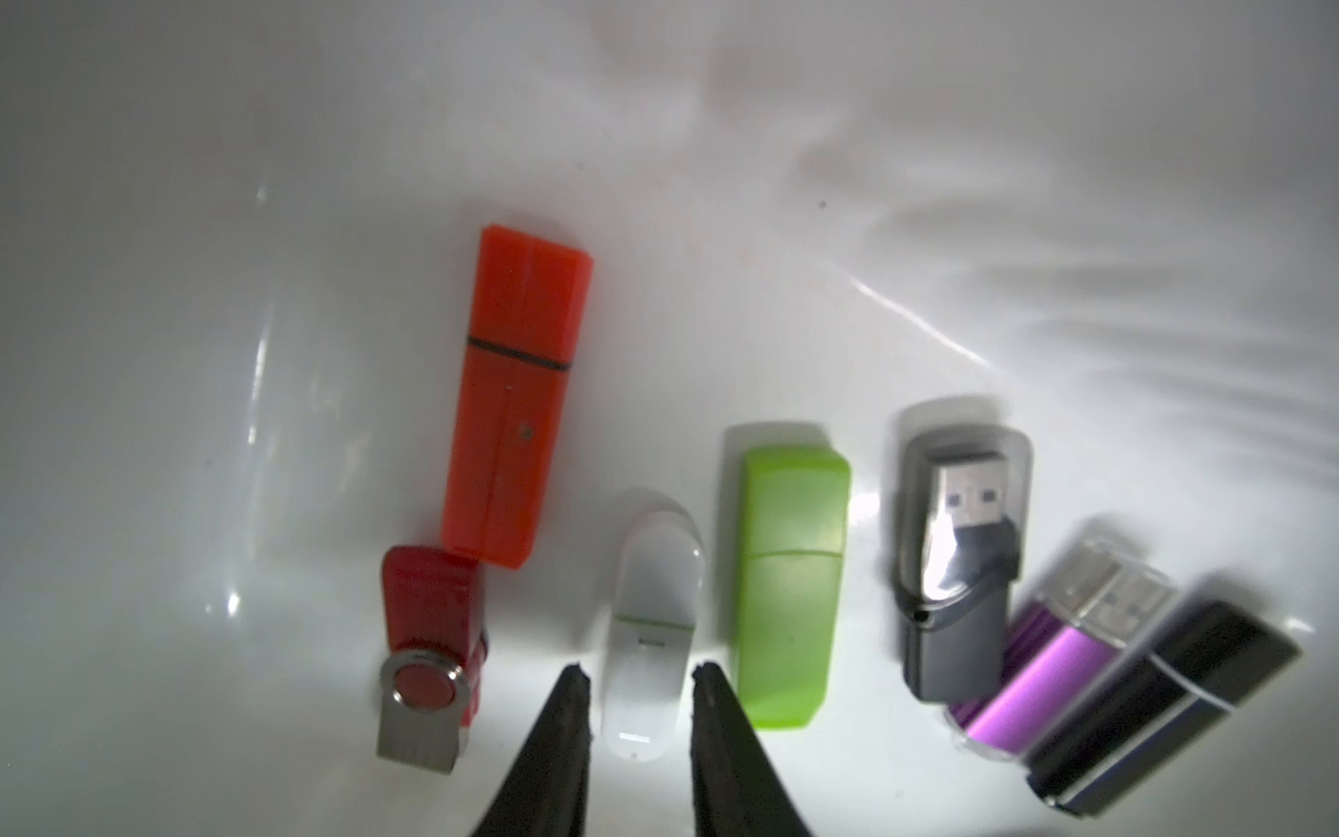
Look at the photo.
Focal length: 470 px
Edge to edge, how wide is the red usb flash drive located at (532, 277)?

16 millimetres.

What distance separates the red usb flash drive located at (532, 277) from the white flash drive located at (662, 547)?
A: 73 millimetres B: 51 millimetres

B

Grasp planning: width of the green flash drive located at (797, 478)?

19 millimetres.

